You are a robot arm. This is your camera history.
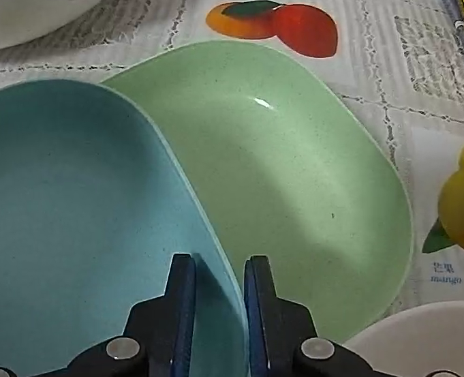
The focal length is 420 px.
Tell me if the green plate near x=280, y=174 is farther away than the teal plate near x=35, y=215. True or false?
true
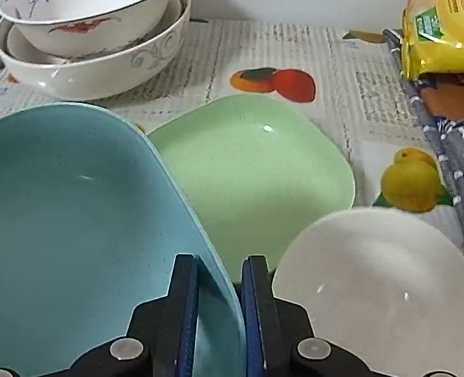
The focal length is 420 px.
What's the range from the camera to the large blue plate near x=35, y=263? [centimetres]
14.5 centimeters
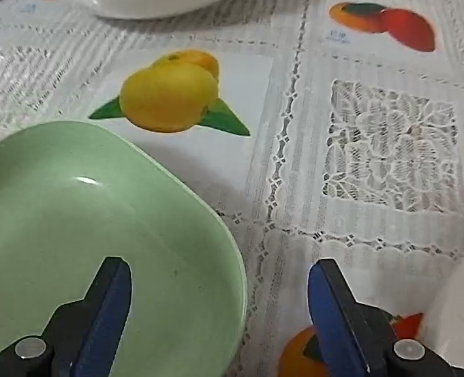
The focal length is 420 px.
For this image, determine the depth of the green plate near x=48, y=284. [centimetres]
16.8 centimeters
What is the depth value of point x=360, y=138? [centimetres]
22.1 centimeters
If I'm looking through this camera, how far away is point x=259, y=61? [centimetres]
24.7 centimeters
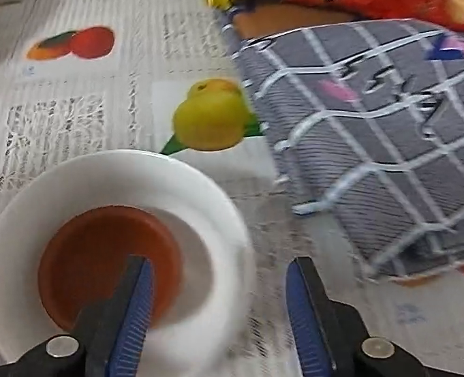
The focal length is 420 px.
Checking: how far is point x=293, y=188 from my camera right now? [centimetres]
23.8 centimeters
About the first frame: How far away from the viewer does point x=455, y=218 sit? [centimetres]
18.7 centimeters
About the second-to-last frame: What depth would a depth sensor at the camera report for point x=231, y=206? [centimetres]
20.0 centimeters
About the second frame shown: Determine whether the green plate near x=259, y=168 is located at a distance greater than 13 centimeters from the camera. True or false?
true
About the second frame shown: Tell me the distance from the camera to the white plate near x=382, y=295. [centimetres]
24.9 centimeters
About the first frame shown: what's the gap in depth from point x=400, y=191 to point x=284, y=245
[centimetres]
2.5 centimeters
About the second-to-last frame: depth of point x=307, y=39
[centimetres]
26.2 centimeters
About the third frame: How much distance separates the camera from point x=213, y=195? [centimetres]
20.4 centimeters
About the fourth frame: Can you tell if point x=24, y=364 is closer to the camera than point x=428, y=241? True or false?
true
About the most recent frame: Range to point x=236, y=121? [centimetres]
29.2 centimeters
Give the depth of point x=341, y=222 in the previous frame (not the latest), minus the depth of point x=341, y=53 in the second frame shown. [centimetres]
-23.7 centimeters
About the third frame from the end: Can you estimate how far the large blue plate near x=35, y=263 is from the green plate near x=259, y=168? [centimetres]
21.0 centimeters
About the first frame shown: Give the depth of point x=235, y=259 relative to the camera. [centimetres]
17.1 centimeters
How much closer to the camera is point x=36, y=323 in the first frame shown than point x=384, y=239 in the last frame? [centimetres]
5.3 centimeters
